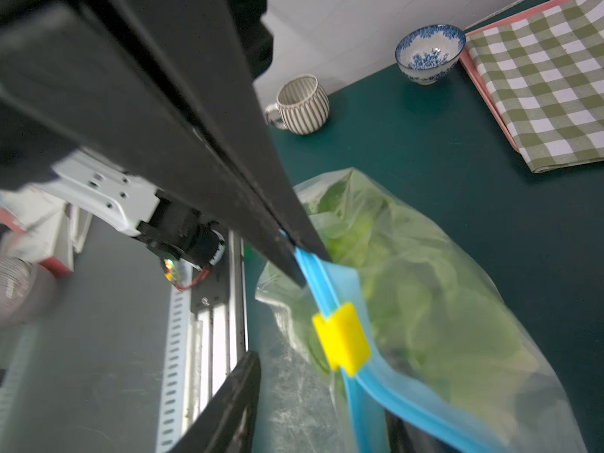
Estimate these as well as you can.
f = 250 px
1. Where along the depth axis is the striped mug, counting from the camera (millimetres)? No need to be exact. Answer "N/A" if you can't see it.
489 mm
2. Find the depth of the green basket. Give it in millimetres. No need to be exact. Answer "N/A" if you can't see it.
N/A
